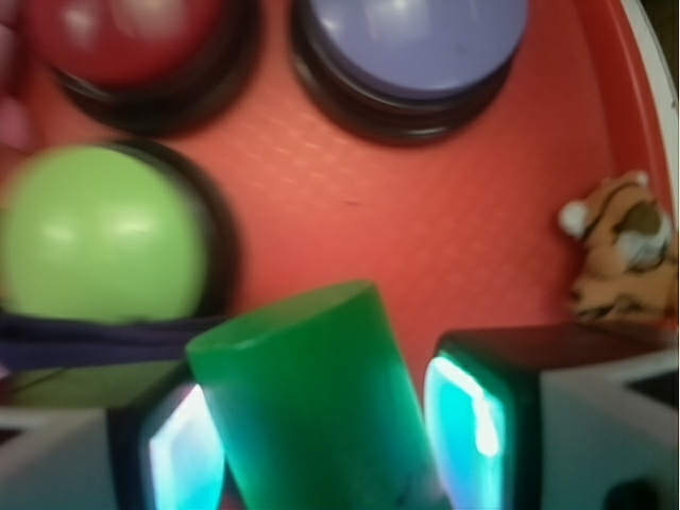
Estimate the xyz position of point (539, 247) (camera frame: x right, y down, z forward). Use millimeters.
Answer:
(88, -5, 140)

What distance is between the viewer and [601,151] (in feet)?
0.454

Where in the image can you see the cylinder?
[319, 408]

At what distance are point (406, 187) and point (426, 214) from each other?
0.52 inches

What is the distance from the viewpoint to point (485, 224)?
0.139 metres

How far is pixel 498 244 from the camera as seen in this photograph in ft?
0.458

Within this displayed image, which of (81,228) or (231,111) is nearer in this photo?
(81,228)

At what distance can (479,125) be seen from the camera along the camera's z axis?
0.137 metres

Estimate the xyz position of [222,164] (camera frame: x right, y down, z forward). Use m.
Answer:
(-0.039, -0.038, 0.137)

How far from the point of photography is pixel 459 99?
11.0 centimetres

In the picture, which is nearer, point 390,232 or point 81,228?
point 81,228

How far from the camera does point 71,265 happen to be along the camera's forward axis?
105mm

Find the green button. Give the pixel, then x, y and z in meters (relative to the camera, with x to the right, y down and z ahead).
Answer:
(101, 234), at (-0.068, -0.008, 0.104)

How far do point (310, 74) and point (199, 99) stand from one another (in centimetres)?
4.1

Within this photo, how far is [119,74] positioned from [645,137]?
19.8cm

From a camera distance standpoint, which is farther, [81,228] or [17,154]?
[17,154]

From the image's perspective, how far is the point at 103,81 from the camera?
10.9 centimetres

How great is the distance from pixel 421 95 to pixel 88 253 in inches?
4.48

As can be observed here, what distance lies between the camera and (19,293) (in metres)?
0.108
